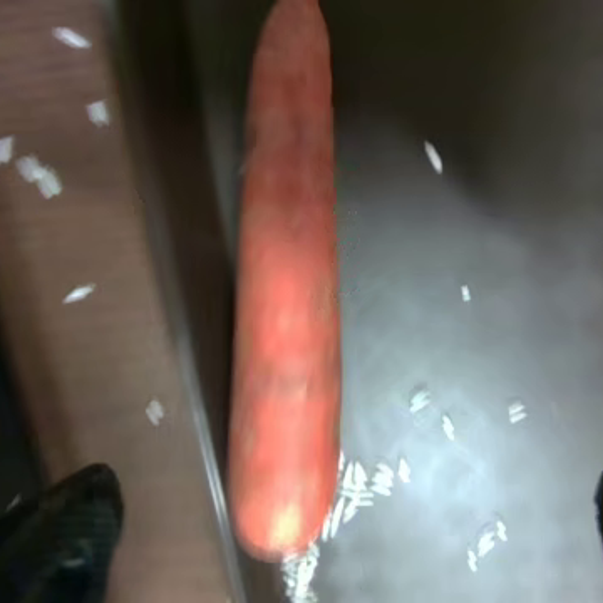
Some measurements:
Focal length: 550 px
Robot, is the carrot located at column 285, row 285 under 20 millimeters from your finger tips? Reply YES or NO. NO
